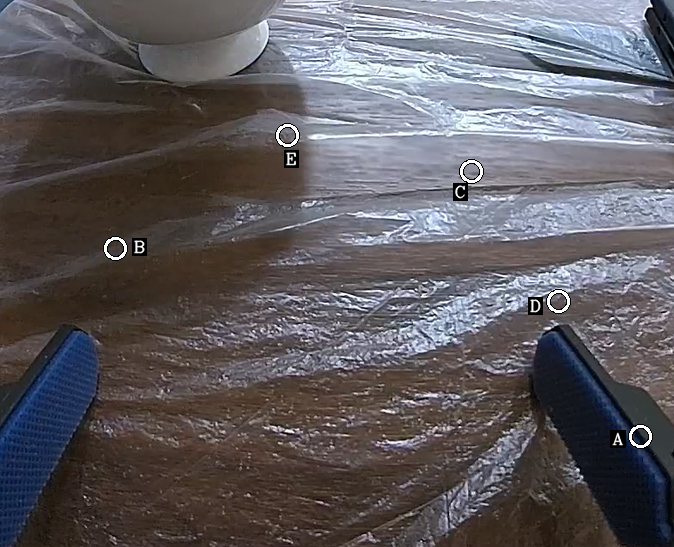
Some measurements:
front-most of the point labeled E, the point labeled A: the point labeled A
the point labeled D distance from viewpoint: 122mm
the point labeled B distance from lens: 123mm
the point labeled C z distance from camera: 138mm
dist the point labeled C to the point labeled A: 85mm
